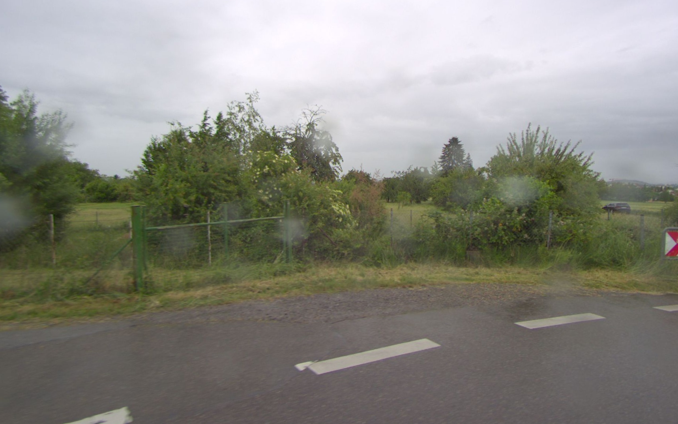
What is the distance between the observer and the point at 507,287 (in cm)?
724

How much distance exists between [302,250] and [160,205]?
407 cm

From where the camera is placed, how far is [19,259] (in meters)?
11.7

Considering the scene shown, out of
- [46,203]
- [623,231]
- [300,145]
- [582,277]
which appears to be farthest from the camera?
[300,145]

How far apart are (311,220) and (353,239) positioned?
4.27 ft

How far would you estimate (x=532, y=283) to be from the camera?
7.74 meters

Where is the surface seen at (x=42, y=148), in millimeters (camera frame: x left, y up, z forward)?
(11170, 2317, 14517)

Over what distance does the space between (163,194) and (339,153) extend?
31.8 metres

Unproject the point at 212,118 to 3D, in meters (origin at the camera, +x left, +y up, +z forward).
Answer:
(7.30, 5.18, 22.28)

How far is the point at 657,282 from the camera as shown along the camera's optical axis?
8.06 m

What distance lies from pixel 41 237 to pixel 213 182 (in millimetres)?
6855

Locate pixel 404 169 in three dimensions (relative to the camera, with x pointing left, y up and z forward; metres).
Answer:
(-12.41, 7.63, 73.48)

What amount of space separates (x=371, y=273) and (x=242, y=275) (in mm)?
2632

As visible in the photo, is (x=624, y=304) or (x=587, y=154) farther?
(x=587, y=154)

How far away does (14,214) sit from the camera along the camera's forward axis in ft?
40.1

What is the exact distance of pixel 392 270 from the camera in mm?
8745

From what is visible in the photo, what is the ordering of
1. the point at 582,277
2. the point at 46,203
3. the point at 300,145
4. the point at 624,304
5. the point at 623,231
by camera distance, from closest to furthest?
the point at 582,277, the point at 624,304, the point at 623,231, the point at 46,203, the point at 300,145

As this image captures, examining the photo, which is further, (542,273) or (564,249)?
(564,249)

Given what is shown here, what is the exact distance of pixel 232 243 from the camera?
11.0 metres

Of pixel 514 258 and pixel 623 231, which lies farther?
pixel 623 231

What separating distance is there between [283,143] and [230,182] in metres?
29.6

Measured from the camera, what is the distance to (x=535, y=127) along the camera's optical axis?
27.3m

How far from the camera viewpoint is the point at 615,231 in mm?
10443
